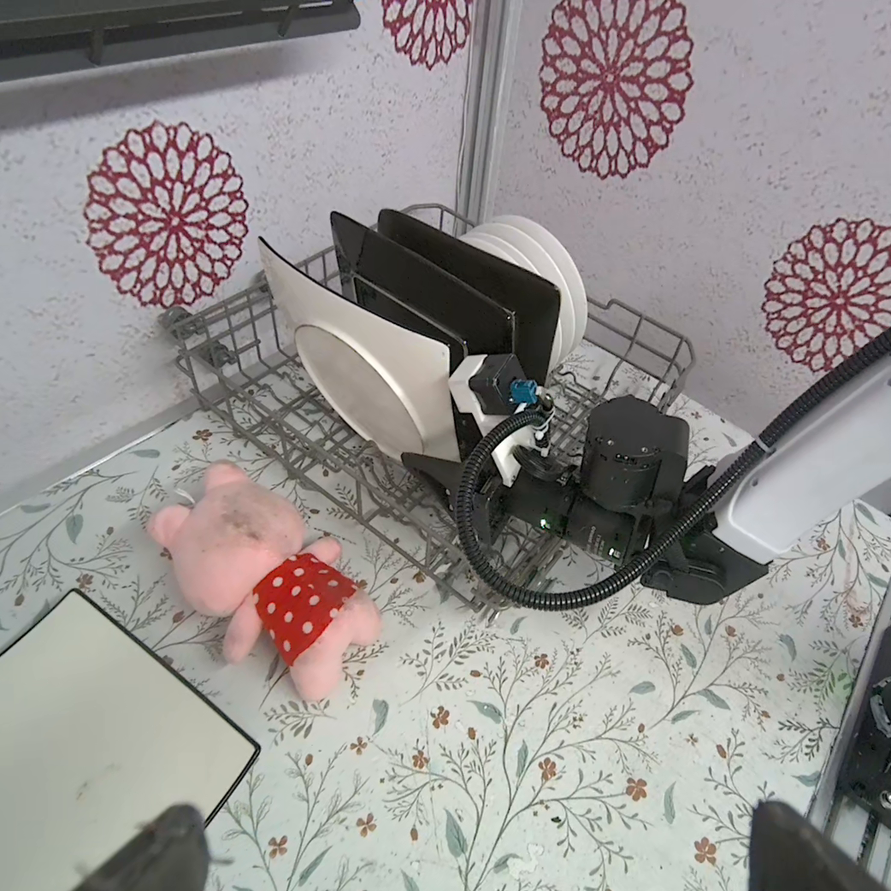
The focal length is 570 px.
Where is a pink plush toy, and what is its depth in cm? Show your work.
Pixel: (245, 575)
Edges: (197, 503), (341, 668)
Span in pixels = √((341 - 197)² + (668 - 503)²) = 219 px
Actual span ≈ 17.4 cm
Distance from the camera = focal length · actual span / span in pixels = 570 · 17.4 / 219 = 45.3 cm
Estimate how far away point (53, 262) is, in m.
0.52
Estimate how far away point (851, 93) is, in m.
0.57
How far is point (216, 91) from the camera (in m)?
0.55
